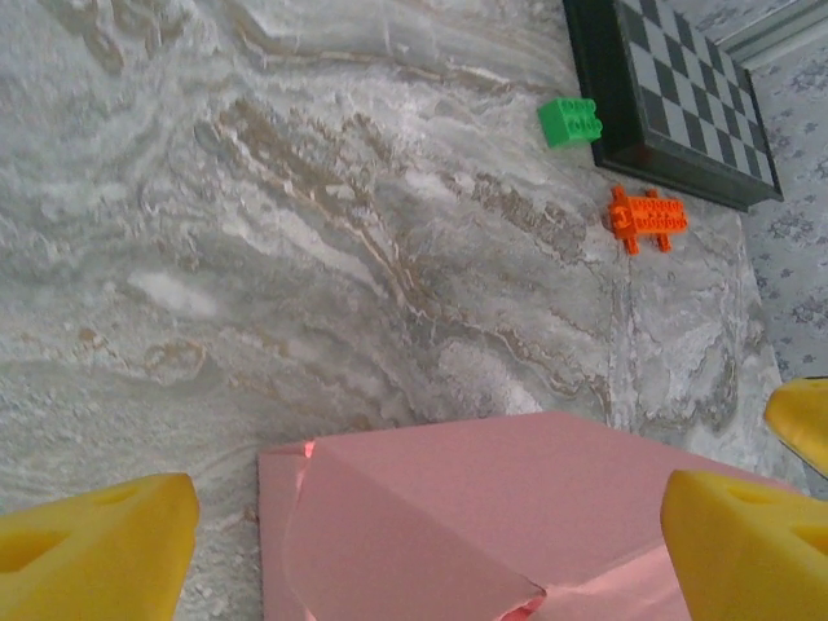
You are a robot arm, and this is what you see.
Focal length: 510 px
If only the left half of the picture were kept, would the small green block at (567, 119) be cropped out? Yes
Measuring sideways from the orange plastic toy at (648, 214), which edge of the frame, left or right, could a ruler reach only in the longest distance? Left
In a per-half count of items, which half's total, left or right, does the orange plastic toy add to? Right
